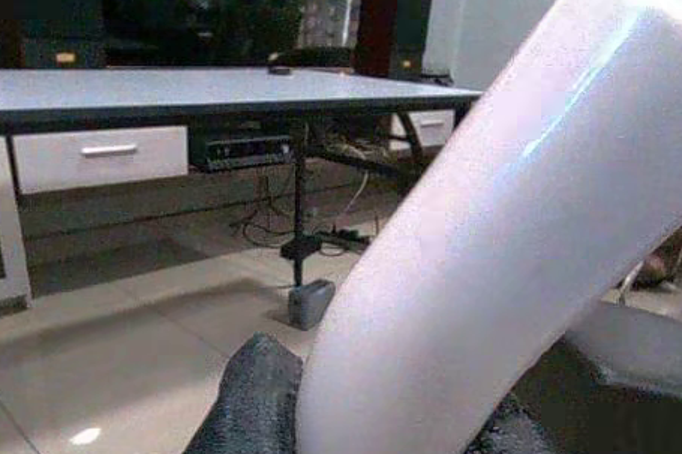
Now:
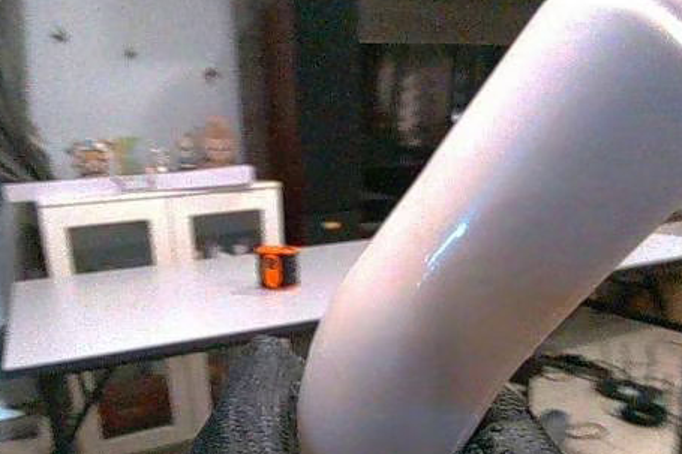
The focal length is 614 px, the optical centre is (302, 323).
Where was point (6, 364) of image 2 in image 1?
out of view
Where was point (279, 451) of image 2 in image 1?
on the gripper
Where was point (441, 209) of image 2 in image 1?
moved
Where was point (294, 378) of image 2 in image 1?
on the gripper
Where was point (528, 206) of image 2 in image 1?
moved
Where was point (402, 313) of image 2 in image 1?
moved
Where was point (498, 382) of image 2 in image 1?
on the gripper
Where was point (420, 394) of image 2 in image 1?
moved
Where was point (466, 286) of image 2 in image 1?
moved
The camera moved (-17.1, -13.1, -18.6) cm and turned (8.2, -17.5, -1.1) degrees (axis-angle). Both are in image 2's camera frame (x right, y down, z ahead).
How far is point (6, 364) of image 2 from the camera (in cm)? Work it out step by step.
In image 1: out of view, so can't triangulate
Depth: about 82.8 cm
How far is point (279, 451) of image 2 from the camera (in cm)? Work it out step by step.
In image 1: it moves with the camera, so can't triangulate
Depth: about 6.6 cm
